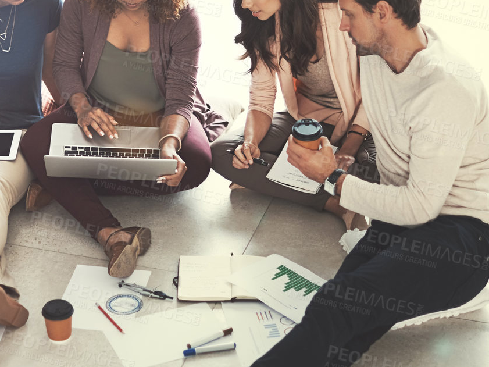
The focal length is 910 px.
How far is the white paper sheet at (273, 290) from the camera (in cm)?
293.9
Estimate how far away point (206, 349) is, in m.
2.67
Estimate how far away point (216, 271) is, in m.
2.98
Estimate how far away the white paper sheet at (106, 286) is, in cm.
294.5
